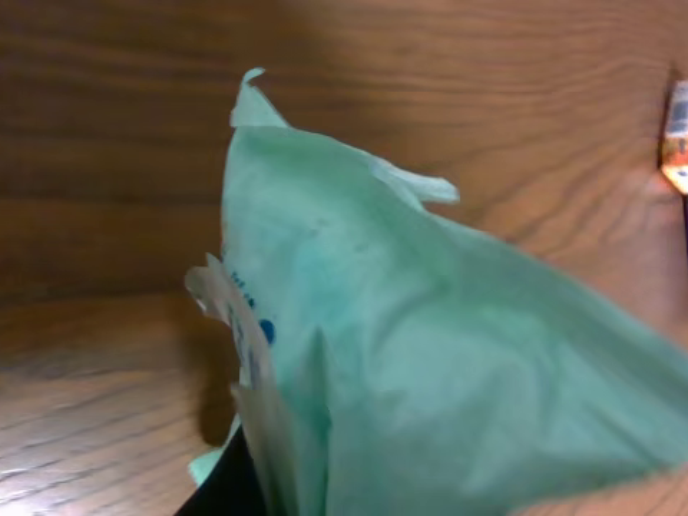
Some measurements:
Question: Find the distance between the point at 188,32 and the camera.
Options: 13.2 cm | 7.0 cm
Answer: 13.2 cm

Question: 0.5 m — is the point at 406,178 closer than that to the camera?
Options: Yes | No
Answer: Yes

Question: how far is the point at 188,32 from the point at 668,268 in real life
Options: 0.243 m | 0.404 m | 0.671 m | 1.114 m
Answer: 0.404 m

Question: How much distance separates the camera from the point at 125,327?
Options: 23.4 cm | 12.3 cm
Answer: 12.3 cm

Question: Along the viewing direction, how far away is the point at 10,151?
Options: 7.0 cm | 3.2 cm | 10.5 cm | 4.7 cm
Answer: 10.5 cm

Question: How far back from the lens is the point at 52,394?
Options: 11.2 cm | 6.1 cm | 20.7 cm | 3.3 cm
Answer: 11.2 cm

